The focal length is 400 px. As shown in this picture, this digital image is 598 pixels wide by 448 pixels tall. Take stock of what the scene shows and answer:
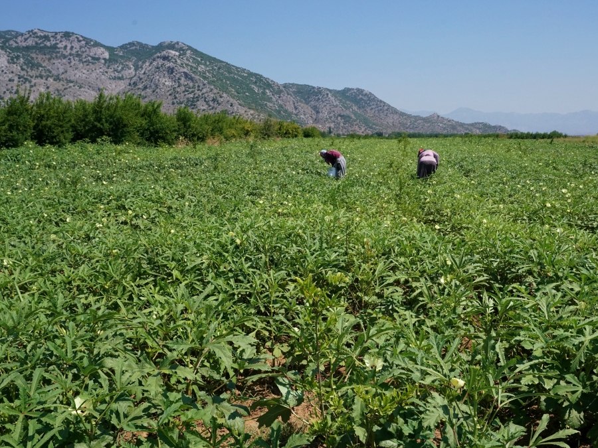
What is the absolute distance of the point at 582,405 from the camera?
1.79 meters

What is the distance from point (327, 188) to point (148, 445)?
6.57 m

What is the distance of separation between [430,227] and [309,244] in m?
2.50

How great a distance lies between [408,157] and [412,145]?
10.5 metres

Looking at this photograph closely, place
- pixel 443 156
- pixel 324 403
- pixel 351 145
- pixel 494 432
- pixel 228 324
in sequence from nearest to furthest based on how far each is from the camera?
pixel 494 432 < pixel 324 403 < pixel 228 324 < pixel 443 156 < pixel 351 145

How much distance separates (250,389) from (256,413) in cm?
21

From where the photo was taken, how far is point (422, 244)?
3898 mm

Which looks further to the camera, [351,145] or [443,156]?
[351,145]

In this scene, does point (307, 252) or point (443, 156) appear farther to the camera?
point (443, 156)

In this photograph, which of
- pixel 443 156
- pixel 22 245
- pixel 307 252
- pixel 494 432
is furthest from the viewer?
pixel 443 156

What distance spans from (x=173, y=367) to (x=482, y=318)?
6.62 feet

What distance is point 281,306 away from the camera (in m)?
3.21

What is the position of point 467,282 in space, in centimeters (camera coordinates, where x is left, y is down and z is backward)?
(-136, 47, -310)

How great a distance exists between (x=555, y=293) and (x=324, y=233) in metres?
2.33

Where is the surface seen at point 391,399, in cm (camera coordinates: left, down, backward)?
(-42, 79, -177)

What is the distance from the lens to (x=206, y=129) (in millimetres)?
28278

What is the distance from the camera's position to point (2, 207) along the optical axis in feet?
20.7

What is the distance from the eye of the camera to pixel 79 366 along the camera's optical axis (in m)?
2.21

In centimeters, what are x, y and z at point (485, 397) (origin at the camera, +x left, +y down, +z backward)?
(-102, 95, -210)

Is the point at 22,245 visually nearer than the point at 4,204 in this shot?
Yes

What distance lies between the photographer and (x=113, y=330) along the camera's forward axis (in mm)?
2535

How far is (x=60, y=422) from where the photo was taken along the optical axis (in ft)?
5.92

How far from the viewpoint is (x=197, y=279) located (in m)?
3.53
